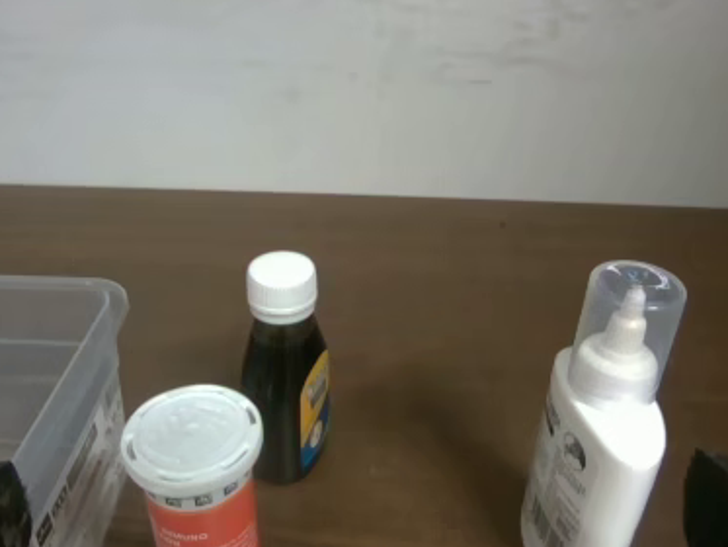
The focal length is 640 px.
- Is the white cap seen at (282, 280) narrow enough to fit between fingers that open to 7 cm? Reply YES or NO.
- YES.
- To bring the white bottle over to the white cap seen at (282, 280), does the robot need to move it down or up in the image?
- Up.
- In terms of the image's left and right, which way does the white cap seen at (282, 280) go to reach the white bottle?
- Right.
